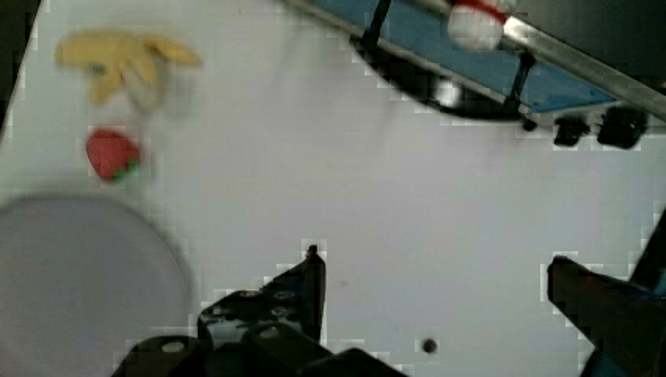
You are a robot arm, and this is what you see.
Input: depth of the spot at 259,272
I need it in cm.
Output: 49 cm
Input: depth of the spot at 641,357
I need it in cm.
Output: 12 cm
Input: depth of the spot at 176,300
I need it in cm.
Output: 49 cm
